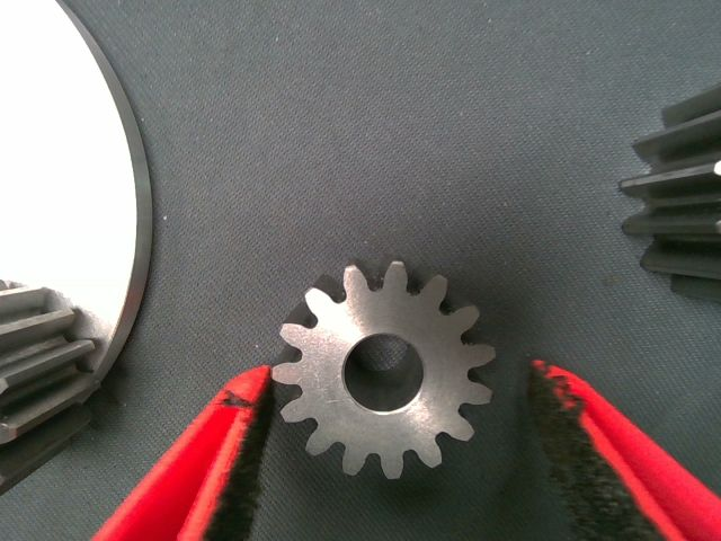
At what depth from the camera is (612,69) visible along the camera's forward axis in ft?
0.318

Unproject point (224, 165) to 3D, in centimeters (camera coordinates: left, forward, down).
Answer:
(3.2, 9.8, -2.3)

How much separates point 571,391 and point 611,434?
1.1 centimetres

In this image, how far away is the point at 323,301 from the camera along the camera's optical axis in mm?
78

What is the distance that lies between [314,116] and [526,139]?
48mm

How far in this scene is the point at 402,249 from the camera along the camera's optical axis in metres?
0.099

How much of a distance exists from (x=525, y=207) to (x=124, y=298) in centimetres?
9.2

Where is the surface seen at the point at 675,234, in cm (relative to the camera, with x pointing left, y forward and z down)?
(-6.3, 8.8, -0.6)

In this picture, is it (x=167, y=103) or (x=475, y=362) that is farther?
(x=167, y=103)

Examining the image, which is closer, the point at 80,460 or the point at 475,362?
the point at 475,362

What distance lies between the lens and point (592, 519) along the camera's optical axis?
6.8 centimetres

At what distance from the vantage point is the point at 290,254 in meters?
0.099

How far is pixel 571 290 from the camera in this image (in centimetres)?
10.0

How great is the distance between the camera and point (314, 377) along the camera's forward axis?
0.256 ft

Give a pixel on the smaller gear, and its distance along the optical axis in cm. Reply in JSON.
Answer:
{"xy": [384, 371], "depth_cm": 9.7}

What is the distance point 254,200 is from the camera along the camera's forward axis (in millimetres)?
99

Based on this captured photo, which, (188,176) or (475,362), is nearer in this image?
(475,362)

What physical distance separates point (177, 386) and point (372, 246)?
56mm
